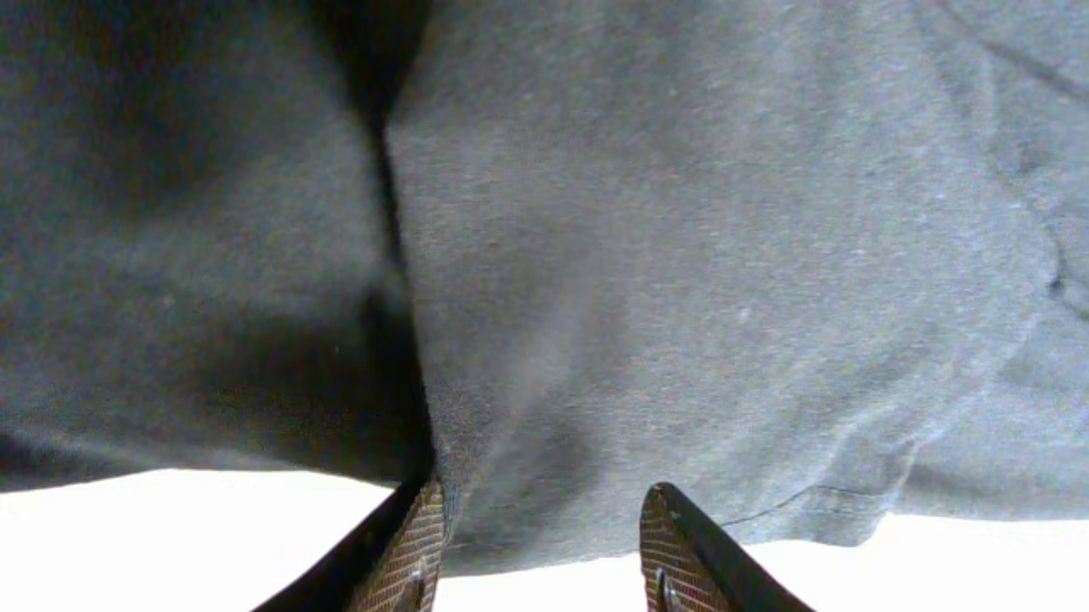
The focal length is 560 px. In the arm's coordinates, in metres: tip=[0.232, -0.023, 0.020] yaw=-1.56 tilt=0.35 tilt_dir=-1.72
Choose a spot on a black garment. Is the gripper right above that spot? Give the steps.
Black garment: at (742, 206)
Going straight down, the gripper lands at: (515, 445)
Offset right in the image: about 0.045 m
Offset up in the image: about 0.043 m
Image right, in the arm's axes = (cos(yaw), sin(yaw)) = (cos(-1.56), sin(-1.56)) = (0.011, -1.000)
Image up, in the arm's axes = (-sin(yaw), cos(yaw)) = (1.000, 0.011)
Move = offset right * image right + offset up * image up = 0.045 * (0.011, -1.000) + 0.043 * (1.000, 0.011) = (0.043, -0.045) m
Target = tip + move = (0.232, -0.023) + (0.043, -0.045) = (0.275, -0.068) m
Length of the move = sqrt(0.043^2 + (-0.045)^2) = 0.062 m
Lined up (within 0.02 m)? 0.062 >= 0.02, so no
